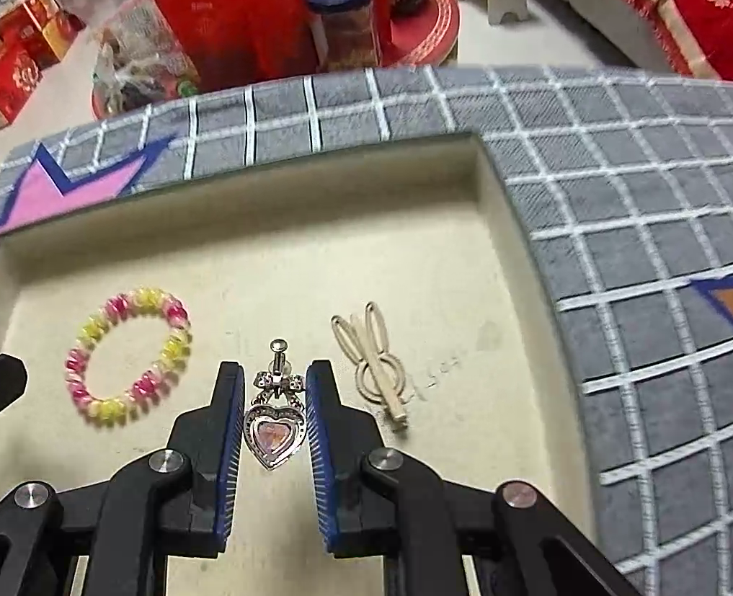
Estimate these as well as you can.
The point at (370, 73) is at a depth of 27.7 centimetres.
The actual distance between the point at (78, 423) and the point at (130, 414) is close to 3.2 centimetres.
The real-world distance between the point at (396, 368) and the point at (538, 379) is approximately 5.9 centimetres.
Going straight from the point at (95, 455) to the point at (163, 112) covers 25.1 centimetres.
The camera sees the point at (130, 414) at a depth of 17.6 centimetres.
